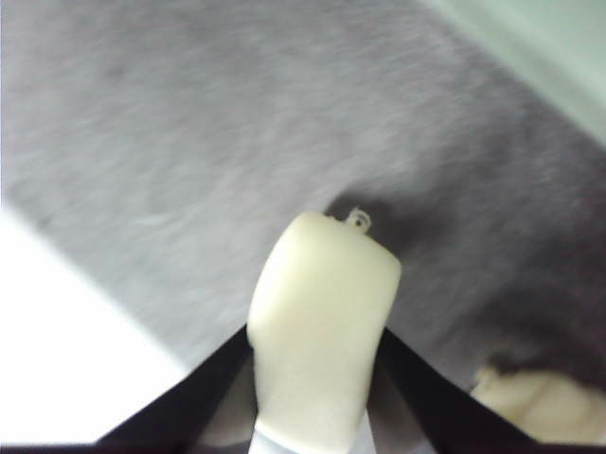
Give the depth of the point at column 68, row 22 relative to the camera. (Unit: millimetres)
139
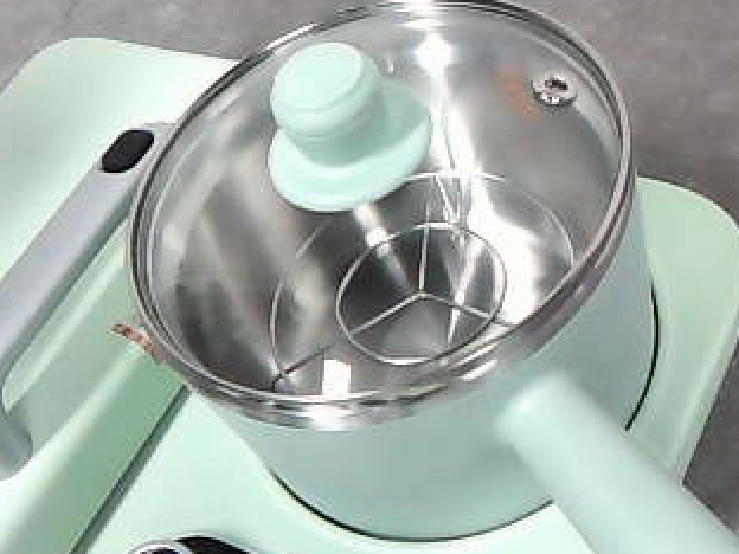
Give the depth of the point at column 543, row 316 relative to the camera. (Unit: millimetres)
274
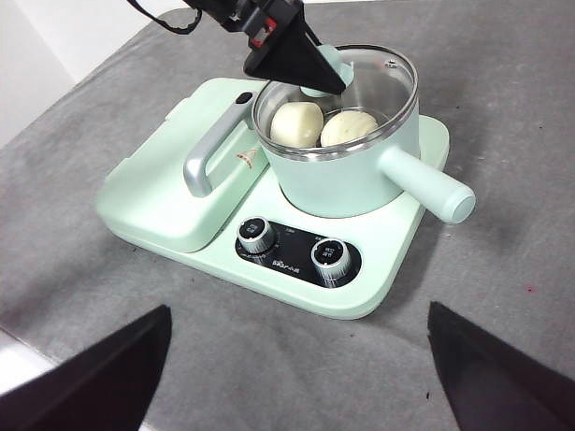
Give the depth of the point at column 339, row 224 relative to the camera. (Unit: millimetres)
406
